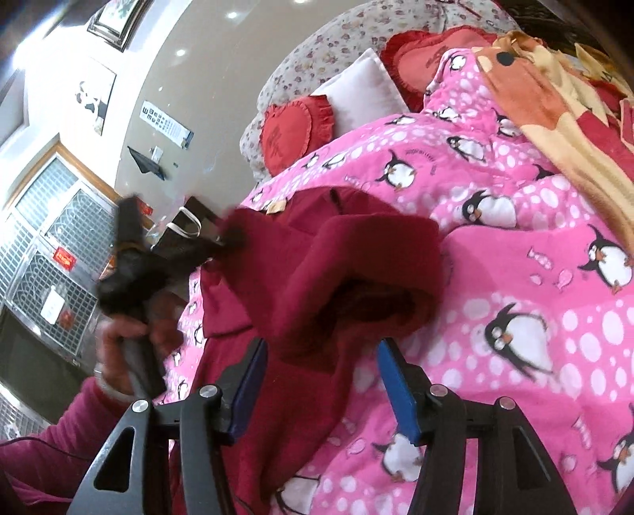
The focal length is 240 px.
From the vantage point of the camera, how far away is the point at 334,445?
0.168 m

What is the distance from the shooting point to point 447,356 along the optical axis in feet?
0.436

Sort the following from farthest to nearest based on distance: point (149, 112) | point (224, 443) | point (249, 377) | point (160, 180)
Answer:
point (160, 180)
point (149, 112)
point (249, 377)
point (224, 443)

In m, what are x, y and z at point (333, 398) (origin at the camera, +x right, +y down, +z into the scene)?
(0.012, 0.093, 0.180)

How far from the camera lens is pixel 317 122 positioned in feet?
2.020

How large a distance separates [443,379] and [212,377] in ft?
1.096

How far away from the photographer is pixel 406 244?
0.147 metres

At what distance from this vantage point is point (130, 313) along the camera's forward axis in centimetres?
17.8

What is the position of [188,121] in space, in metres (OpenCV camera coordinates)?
(-0.847, -1.044, 1.176)

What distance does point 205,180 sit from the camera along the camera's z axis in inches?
63.19

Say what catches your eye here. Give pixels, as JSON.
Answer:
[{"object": "pink penguin blanket", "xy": [535, 277]}]

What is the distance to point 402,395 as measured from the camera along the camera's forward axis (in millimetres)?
79

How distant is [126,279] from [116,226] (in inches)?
2.42

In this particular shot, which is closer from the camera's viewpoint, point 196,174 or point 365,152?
point 365,152

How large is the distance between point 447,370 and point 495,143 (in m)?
0.288

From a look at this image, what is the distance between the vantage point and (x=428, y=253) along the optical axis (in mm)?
149

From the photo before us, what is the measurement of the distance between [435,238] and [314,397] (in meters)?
0.156

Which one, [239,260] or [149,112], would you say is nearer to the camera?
[239,260]
